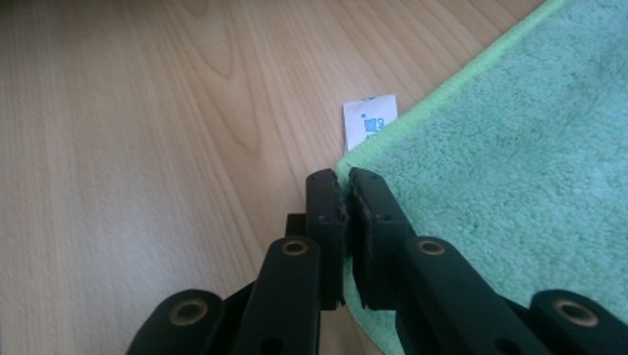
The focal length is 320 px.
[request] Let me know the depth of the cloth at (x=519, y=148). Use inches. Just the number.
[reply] 3.9
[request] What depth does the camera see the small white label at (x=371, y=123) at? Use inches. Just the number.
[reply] 4.5
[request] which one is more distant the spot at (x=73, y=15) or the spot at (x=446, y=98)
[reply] spot at (x=73, y=15)
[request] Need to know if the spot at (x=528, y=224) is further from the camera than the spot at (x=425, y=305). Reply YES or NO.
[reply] YES.
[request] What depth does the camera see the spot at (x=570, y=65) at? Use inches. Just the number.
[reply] 4.6
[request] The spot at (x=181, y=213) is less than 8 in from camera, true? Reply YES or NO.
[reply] YES.
